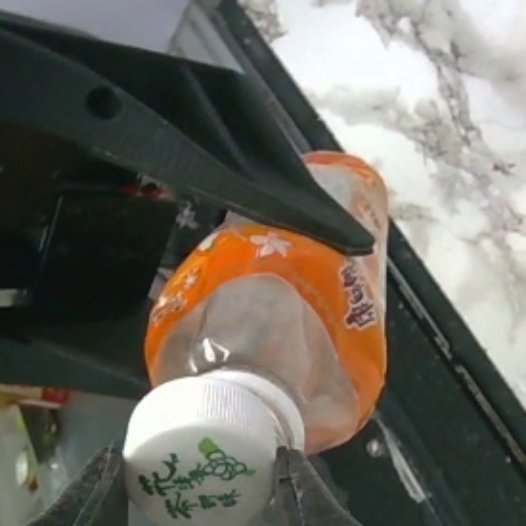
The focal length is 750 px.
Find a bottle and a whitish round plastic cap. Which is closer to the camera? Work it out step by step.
Bottle: pixel (264, 343), depth ≈ 17.3 cm
Whitish round plastic cap: pixel (205, 435), depth ≈ 13.1 cm
Compare the depths: 13.1 < 17.3
Closer: whitish round plastic cap
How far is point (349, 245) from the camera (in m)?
0.203
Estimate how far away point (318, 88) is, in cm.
57.2
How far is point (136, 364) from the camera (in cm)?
23.7
